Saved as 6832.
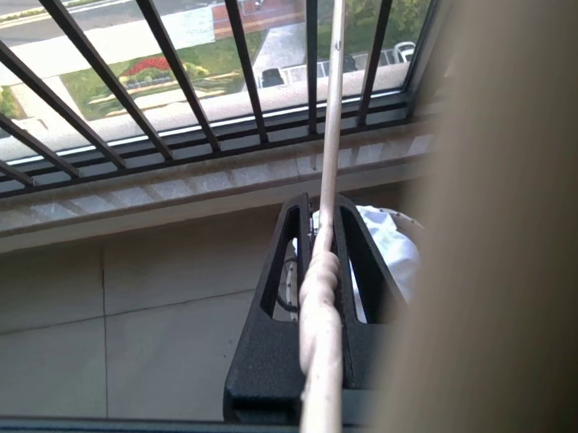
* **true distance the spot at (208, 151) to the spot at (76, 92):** 13.3 in
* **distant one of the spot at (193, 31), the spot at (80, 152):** the spot at (80, 152)
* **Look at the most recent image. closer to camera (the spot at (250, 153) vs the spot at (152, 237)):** the spot at (250, 153)
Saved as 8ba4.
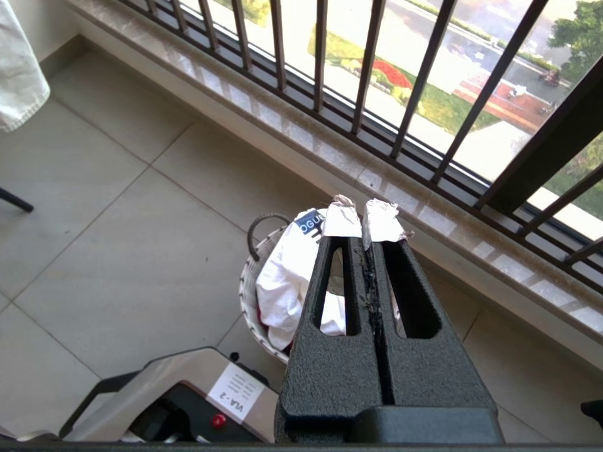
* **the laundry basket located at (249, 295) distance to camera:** 37.3 in
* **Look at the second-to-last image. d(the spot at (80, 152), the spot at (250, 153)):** 17.8 in
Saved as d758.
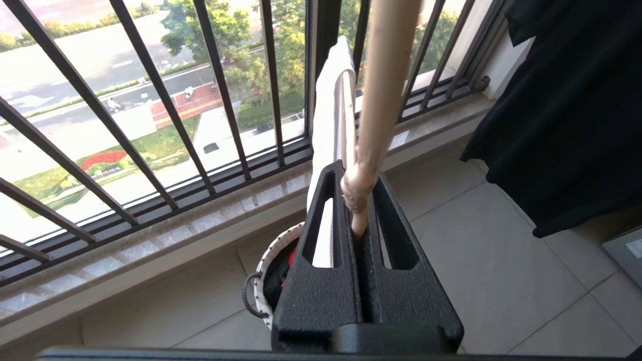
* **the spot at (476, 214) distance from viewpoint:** 60.5 in
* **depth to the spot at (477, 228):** 59.2 in
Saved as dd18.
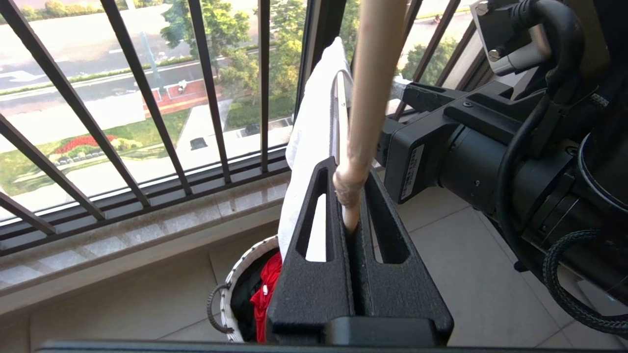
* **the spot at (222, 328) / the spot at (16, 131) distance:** 25.5 in
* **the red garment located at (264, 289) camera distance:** 35.7 in
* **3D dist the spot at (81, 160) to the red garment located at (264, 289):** 23.1 in
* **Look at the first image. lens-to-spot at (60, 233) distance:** 46.6 in
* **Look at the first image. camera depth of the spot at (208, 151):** 41.4 in
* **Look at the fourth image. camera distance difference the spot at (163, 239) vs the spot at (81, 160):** 9.3 in
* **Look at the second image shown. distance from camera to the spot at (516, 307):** 43.3 in
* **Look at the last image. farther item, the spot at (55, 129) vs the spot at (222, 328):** the spot at (222, 328)
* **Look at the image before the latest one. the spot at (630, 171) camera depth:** 25.1 in
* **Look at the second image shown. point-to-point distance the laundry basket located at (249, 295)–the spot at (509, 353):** 31.4 in
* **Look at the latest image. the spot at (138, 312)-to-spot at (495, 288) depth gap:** 11.9 in
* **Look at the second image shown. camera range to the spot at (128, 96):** 59.8 in
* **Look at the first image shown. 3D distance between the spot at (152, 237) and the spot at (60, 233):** 10.7 in
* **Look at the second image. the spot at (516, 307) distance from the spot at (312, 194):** 27.7 in
